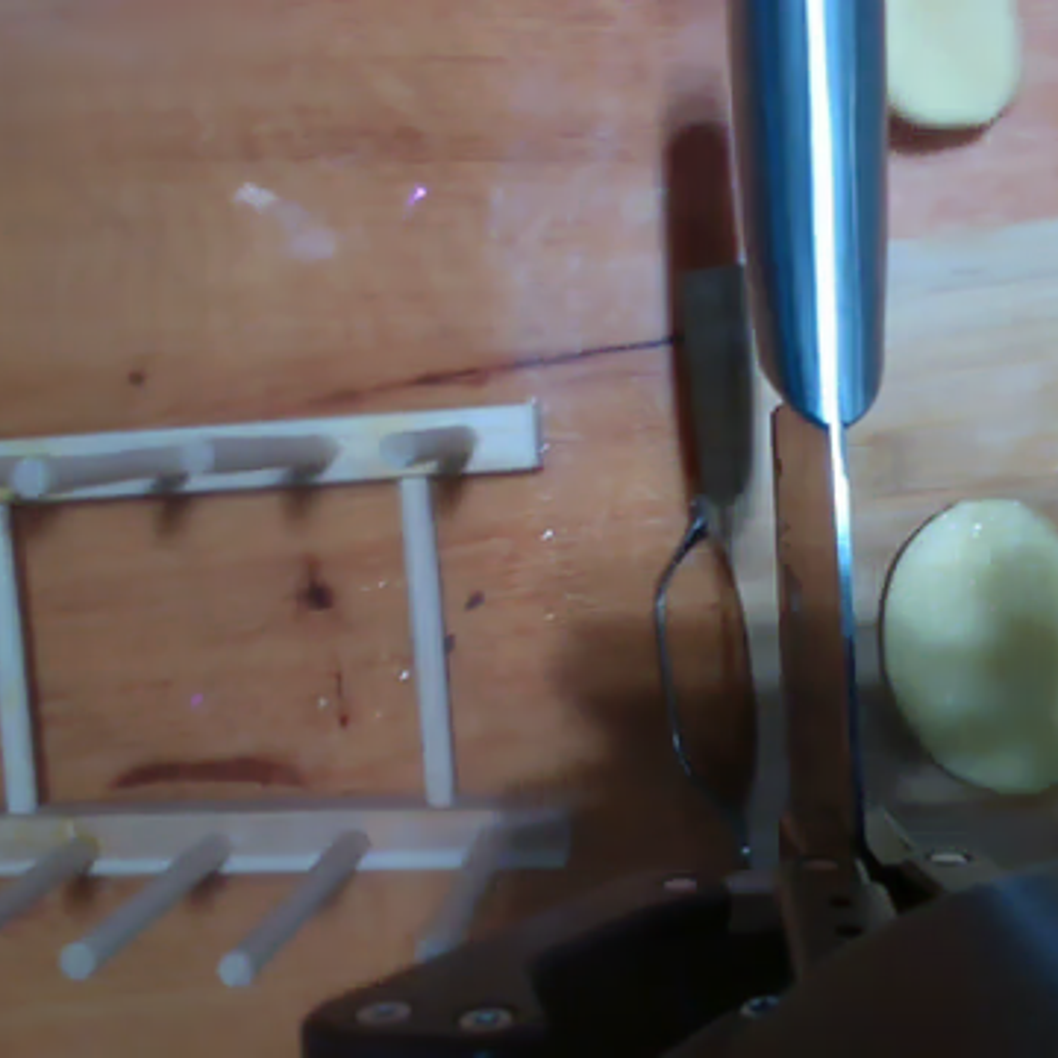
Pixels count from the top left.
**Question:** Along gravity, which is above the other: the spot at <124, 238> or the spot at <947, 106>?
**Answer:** The spot at <947, 106>.

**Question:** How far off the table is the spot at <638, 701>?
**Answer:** About 0 cm.

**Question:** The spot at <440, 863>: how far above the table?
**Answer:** About 2 cm.

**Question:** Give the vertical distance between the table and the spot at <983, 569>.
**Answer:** About 2 cm.

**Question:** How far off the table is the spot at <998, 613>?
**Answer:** About 2 cm.

